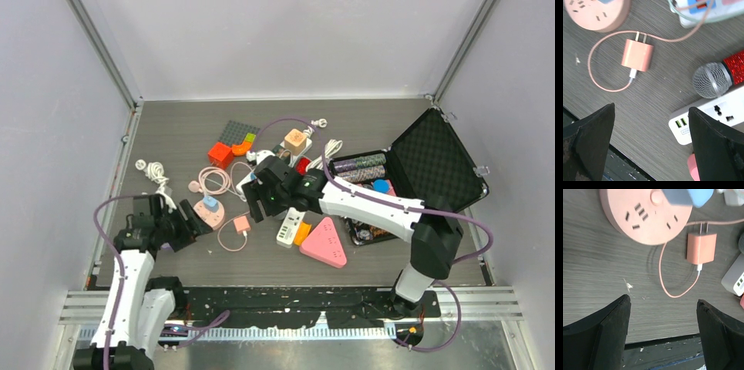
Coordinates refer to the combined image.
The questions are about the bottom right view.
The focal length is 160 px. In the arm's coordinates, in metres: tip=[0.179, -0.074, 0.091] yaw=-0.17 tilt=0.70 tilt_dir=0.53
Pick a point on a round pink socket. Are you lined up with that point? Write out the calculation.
Round pink socket: pixel (645, 213)
Spot straight below the gripper: (628, 269)
Offset right in the image ≈ 0.013 m
Offset up in the image ≈ 0.070 m
Image right, in the arm's axes = (cos(yaw), sin(yaw)) = (cos(-0.17), sin(-0.17)) = (0.986, -0.169)
Image up, in the arm's axes = (-sin(yaw), cos(yaw)) = (0.169, 0.986)
Move = offset right × image right + offset up × image up = 0.013 × (0.986, -0.169) + 0.070 × (0.169, 0.986) = (0.025, 0.067) m
New position = tip + move = (0.179, -0.074) + (0.025, 0.067) = (0.204, -0.007) m
Length of the move = √(0.025² + 0.067²) = 0.072 m
Lined up (within 0.02 m)? 0.072 ≥ 0.02, so no
